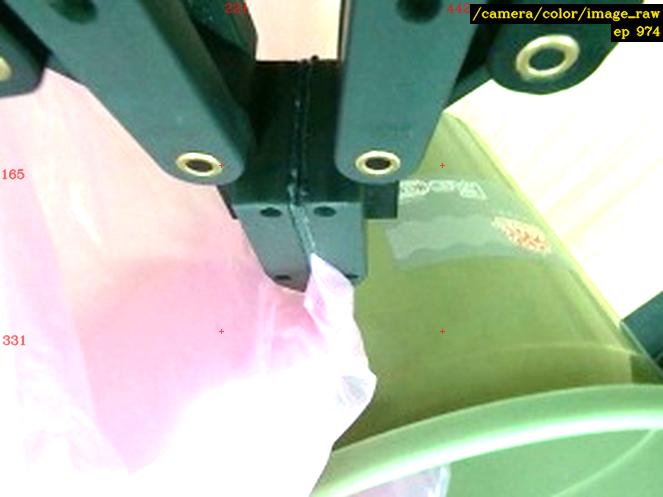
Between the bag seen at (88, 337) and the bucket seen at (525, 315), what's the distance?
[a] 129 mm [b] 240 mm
[a] 129 mm
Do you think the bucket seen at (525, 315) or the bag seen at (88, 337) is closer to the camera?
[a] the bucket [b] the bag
[b] the bag
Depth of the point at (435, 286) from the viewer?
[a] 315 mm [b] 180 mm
[b] 180 mm
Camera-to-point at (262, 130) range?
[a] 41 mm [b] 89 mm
[b] 89 mm
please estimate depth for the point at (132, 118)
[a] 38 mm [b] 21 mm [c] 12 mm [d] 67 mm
[d] 67 mm
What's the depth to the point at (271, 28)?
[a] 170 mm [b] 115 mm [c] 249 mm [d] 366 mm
[c] 249 mm
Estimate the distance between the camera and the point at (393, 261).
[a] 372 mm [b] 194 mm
[b] 194 mm
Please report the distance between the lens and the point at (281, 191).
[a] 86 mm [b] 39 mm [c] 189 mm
[a] 86 mm
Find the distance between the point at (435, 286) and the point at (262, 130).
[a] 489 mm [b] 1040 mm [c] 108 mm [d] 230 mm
[c] 108 mm
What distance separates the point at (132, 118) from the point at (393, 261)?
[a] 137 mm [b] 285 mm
[a] 137 mm
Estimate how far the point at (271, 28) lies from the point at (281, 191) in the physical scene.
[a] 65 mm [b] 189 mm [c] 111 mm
[b] 189 mm
